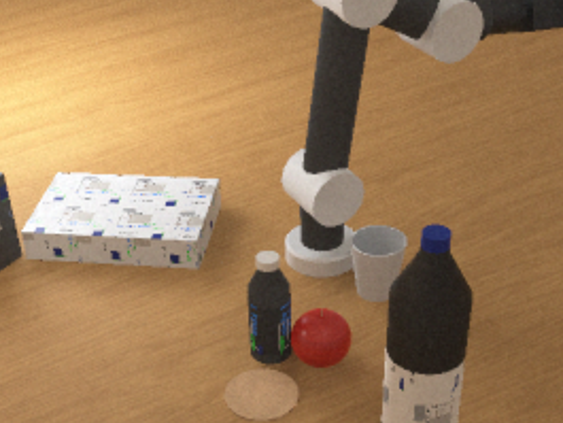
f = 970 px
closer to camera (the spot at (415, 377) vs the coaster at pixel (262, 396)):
The spot at (415, 377).
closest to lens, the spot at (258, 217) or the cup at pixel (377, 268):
The cup at pixel (377, 268).
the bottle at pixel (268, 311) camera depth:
1.26 metres.
